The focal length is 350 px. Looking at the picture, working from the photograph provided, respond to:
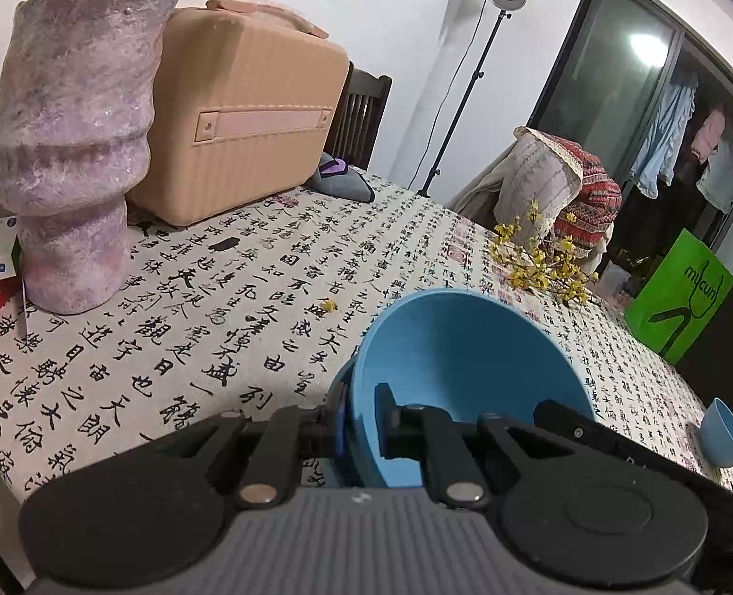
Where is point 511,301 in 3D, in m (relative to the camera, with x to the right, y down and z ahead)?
(0.219, 0.006, 0.506)

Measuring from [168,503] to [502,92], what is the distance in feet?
6.633

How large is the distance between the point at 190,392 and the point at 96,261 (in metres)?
0.129

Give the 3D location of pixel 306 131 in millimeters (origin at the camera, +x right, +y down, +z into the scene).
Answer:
(-83, -234, 454)

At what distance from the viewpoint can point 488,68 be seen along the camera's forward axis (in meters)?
1.461

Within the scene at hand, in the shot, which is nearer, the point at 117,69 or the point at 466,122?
the point at 117,69

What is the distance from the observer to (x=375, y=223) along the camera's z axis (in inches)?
21.45

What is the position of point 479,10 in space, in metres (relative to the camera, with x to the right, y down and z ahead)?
(0.584, -1.484, 1.300)

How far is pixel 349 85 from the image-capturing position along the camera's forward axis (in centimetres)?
81.5

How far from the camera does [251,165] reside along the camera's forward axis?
1.279 feet

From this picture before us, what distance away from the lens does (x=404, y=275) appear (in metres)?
0.449

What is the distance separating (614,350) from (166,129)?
2.394 feet

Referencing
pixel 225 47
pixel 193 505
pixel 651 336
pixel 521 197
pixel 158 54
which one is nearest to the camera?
pixel 193 505

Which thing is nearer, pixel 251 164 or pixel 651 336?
pixel 251 164

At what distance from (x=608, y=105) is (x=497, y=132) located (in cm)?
79.0

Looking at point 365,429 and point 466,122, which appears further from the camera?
point 466,122

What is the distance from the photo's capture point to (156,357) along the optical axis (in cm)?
22.5

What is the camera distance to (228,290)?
31.1cm

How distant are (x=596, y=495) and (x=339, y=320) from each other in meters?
0.291

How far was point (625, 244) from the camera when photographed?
3025mm

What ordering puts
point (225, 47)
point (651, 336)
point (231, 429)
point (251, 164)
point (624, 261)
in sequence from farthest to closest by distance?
point (624, 261) → point (651, 336) → point (251, 164) → point (225, 47) → point (231, 429)

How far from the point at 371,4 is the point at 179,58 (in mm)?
791

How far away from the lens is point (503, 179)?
1174 millimetres
